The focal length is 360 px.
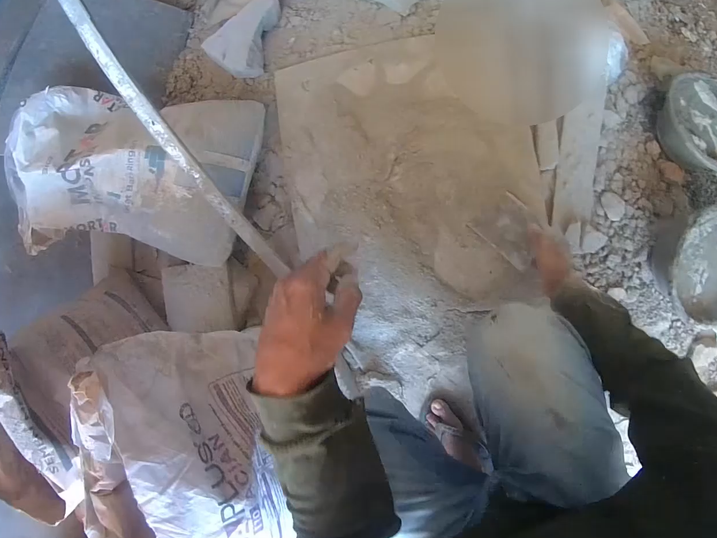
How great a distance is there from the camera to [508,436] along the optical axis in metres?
0.367

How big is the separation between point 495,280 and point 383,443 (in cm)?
40.8

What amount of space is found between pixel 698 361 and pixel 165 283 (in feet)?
4.106

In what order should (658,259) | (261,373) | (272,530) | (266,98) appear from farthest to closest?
(266,98)
(658,259)
(272,530)
(261,373)

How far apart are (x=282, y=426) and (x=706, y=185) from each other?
96.6 centimetres

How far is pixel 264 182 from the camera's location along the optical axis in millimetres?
774

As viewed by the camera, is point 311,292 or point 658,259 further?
point 658,259

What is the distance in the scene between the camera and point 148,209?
600mm

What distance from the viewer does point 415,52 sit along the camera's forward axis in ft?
2.113

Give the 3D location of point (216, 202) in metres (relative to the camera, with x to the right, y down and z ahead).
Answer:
(-0.254, -0.118, 0.587)

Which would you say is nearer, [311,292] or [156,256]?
[311,292]

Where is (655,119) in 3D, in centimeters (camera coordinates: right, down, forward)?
(64.9, -36.0, 53.5)

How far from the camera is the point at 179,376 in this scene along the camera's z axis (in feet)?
1.099

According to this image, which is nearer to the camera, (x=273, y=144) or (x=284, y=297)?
(x=284, y=297)

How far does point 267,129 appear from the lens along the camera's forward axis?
2.449 ft

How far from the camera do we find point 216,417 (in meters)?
0.349

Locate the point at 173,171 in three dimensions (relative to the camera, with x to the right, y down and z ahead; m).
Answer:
(-0.342, -0.175, 0.564)

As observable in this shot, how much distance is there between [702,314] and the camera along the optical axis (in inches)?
17.07

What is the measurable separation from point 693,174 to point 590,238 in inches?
13.76

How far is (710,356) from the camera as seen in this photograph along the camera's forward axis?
0.500 m

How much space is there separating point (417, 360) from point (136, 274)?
730 millimetres

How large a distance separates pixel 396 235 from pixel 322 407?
0.450 meters

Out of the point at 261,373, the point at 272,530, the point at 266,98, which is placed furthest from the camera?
the point at 266,98
